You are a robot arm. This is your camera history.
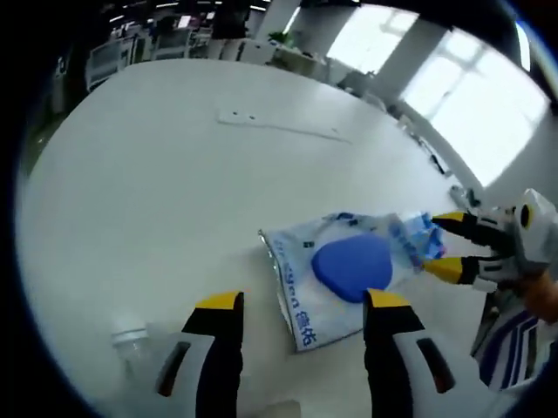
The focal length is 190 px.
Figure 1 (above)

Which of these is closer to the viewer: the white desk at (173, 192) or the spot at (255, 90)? the white desk at (173, 192)
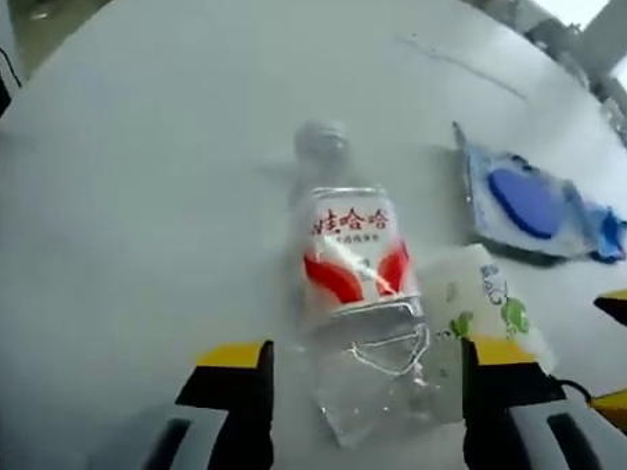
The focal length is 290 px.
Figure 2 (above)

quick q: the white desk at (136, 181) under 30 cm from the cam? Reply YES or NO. YES
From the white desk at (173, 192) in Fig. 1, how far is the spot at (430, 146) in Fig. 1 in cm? around 186.8 cm
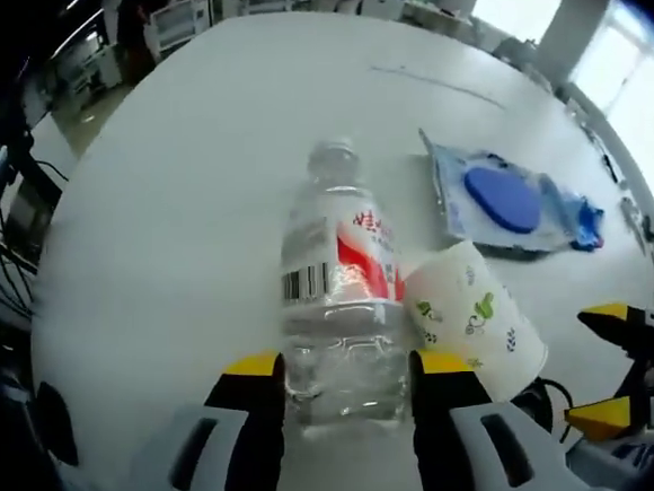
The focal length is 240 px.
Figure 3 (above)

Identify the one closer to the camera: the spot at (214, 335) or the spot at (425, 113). the spot at (214, 335)
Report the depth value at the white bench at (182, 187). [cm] around 18.0 cm
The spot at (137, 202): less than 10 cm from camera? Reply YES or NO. NO
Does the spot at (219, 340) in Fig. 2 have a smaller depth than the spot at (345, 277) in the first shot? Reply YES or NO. YES
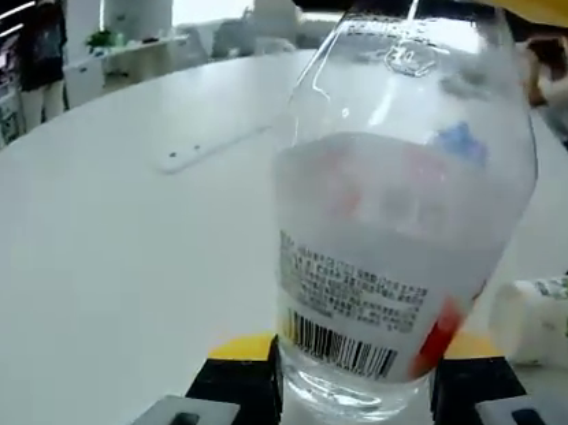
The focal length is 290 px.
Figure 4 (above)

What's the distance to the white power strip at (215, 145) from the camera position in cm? around 38.0 cm
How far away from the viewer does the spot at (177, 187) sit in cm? around 29.9 cm
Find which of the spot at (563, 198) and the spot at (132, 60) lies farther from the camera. the spot at (132, 60)
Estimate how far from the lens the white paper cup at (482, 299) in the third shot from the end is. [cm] around 12.4 cm
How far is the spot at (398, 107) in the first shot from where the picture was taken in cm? around 201.1 cm
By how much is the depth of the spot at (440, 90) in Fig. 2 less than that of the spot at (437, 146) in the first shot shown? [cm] 141.0 cm
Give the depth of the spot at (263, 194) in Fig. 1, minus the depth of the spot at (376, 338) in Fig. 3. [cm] 11.7 cm
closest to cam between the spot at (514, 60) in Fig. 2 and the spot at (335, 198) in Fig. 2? the spot at (335, 198) in Fig. 2
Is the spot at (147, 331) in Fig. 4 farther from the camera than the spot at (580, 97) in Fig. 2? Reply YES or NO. NO
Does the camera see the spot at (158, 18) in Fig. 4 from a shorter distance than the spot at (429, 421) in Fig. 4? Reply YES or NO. NO
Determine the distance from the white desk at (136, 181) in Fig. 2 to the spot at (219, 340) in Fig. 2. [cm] around 11.4 cm
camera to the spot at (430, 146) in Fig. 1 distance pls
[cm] around 129.4 cm
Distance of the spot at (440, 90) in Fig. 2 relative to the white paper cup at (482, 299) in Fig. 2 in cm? around 27.5 cm
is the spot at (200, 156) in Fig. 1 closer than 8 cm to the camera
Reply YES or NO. NO
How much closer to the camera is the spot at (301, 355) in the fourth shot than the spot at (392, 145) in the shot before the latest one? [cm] 13.3 cm
